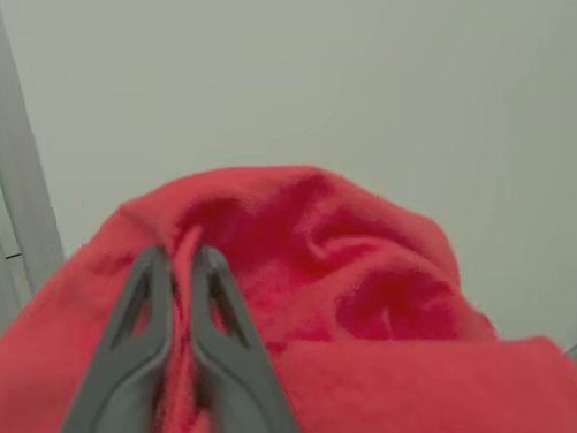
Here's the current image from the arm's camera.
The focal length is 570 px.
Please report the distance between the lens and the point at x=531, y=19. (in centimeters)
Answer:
87.1
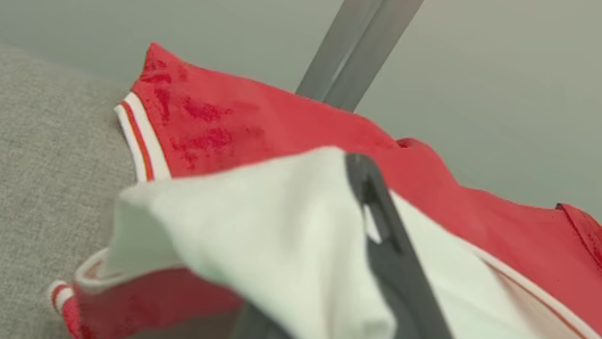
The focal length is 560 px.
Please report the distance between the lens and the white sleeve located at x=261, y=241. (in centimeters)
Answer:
7.6
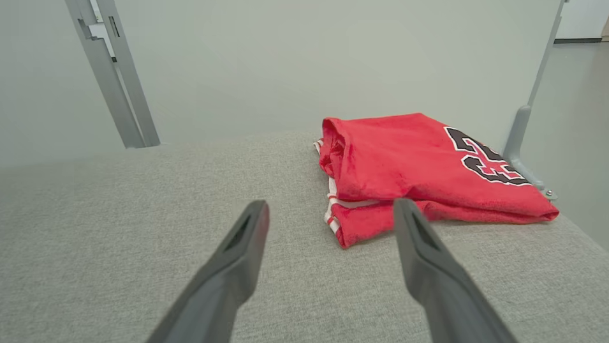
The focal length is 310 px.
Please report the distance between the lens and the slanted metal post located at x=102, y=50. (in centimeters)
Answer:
62.1
